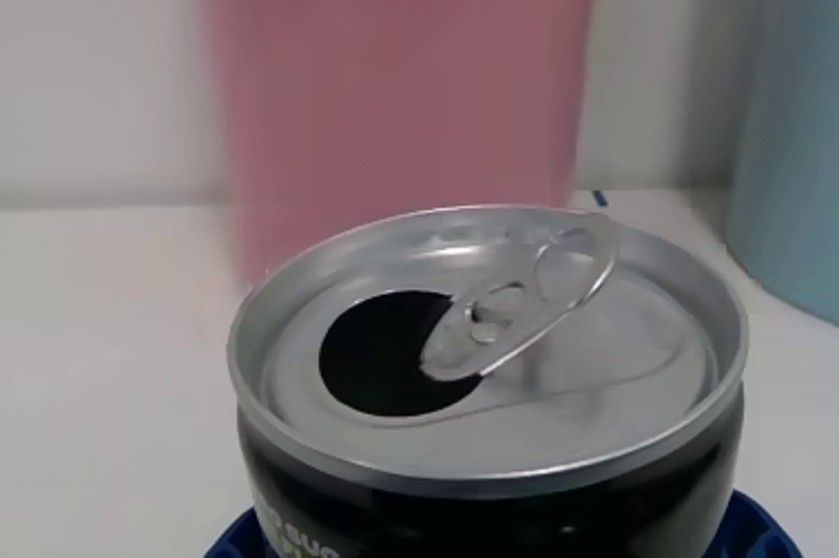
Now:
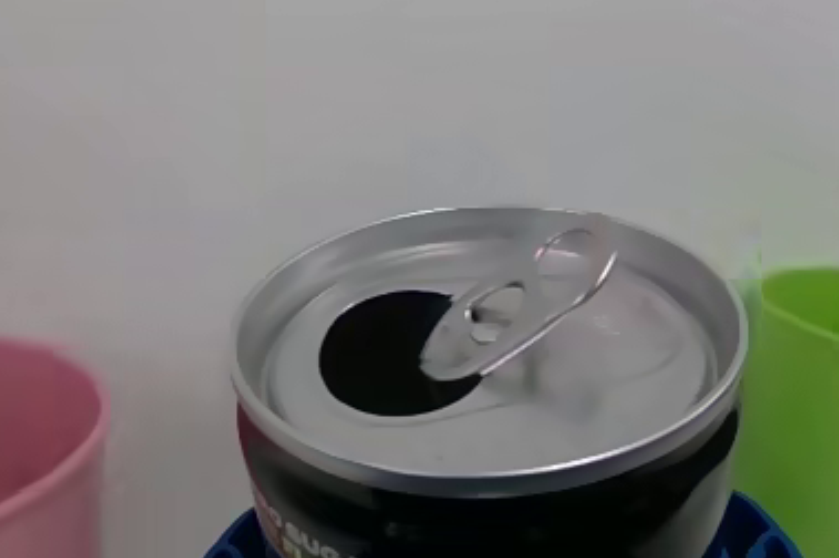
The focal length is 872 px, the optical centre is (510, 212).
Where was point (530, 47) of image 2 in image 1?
out of view
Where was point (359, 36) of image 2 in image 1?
out of view
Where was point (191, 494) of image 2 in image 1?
out of view
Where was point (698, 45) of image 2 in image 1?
out of view
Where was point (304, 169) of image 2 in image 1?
out of view
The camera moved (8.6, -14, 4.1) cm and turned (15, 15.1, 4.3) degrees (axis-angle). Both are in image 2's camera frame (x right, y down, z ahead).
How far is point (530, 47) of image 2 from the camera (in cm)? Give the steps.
Match in image 1: out of view, so can't triangulate
Depth ≈ 44.7 cm
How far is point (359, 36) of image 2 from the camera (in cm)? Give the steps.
Match in image 1: out of view, so can't triangulate
Depth ≈ 41.0 cm
